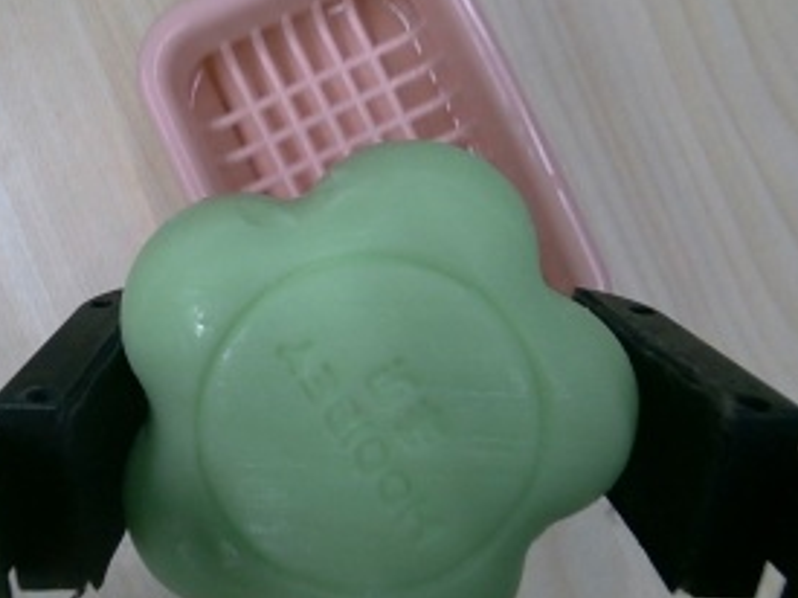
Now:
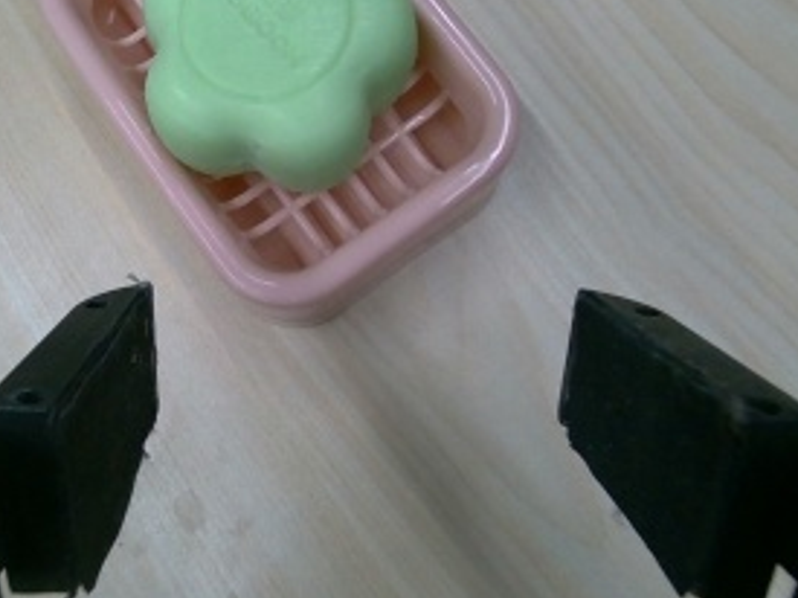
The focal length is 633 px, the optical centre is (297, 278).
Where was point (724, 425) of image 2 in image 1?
on the gripper
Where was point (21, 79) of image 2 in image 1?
[85, 120]
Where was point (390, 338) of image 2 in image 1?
hidden
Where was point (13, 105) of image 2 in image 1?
[72, 148]
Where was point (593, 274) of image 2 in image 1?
hidden
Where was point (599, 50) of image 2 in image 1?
[681, 220]
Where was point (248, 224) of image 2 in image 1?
hidden
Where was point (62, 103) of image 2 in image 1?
[128, 157]
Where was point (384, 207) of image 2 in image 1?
hidden
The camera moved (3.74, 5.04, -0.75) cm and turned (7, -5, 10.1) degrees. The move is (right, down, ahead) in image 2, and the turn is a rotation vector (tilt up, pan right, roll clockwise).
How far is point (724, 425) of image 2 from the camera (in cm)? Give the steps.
In image 1: it moves with the camera, so can't triangulate
Depth by eye ≈ 6.6 cm
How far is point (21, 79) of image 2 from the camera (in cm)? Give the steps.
In image 1: (85, 120)
Lens distortion: small
Without the rotation = (85, 120) rotated by (-7, 5, -10.1) degrees = (132, 236)
Parallax in y = 236 - 79 = 157 px
Pixels from centre = 236 - 278 = -42 px
Depth = (focal length * move down - pixels from centre * move ahead) / parallax = (633 * 5.04 - (-42) * (-0.75)) / 157 = (3190.32 - 31.5) / 157 = 3158.82 / 157 = 20.1 cm
